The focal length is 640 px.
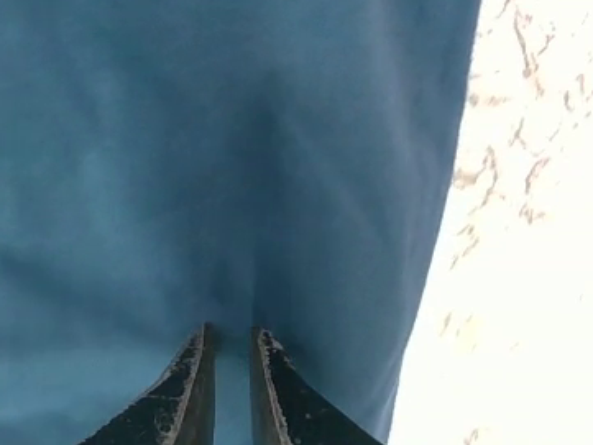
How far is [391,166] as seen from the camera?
14.4cm

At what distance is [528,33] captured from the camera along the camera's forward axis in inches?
5.96

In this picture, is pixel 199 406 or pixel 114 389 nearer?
pixel 199 406

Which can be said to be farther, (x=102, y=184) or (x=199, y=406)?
(x=102, y=184)

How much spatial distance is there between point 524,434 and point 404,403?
0.111ft

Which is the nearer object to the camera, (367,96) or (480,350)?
(367,96)

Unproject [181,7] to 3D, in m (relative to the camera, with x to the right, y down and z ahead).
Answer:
(-0.024, -0.045, 0.136)

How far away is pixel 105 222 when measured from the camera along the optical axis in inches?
5.56

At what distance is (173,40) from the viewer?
5.39 inches

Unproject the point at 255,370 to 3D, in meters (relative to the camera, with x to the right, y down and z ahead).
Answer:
(-0.008, 0.030, 0.129)

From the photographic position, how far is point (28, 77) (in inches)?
5.34

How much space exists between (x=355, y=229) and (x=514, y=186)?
0.042m

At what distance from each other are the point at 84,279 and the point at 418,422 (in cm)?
9.3

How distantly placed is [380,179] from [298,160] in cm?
1.9

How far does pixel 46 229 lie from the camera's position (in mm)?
141

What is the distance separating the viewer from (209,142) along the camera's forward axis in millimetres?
141

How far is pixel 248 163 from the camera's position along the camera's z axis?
14.2 cm

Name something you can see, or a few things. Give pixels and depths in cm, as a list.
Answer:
- shirt (178, 107): 13.9 cm
